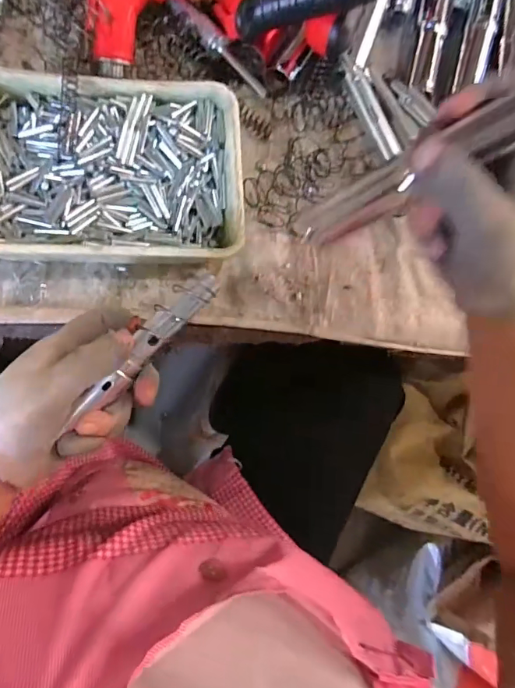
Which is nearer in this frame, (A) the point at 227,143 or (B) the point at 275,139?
(A) the point at 227,143

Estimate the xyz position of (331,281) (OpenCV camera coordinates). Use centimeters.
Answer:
(5.6, -5.3, 39.5)

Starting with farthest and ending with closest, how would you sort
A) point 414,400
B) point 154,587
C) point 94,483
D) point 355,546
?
point 355,546, point 414,400, point 94,483, point 154,587

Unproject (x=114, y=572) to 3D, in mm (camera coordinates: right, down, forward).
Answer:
(-84, 131, 247)

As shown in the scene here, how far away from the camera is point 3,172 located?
0.938ft

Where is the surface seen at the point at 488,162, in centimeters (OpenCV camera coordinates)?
(10.9, -9.0, 24.5)

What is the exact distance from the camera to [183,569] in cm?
26.2

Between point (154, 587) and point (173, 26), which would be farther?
point (173, 26)

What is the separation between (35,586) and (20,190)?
256mm

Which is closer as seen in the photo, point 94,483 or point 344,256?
point 344,256

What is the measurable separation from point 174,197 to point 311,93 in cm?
17.0

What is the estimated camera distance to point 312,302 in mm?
386

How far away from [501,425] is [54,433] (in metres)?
0.289

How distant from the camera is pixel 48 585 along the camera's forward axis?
0.231 metres

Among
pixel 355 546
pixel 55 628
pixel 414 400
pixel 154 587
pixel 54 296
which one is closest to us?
pixel 55 628

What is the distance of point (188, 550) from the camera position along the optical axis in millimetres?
276

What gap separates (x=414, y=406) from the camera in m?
0.615

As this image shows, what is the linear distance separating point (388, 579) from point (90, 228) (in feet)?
2.673

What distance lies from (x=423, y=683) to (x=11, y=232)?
35.5 centimetres

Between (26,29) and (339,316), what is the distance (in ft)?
1.160

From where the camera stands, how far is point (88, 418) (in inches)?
10.16

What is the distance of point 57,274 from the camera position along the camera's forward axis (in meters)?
0.320

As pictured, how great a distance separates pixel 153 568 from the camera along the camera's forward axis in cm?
25.7
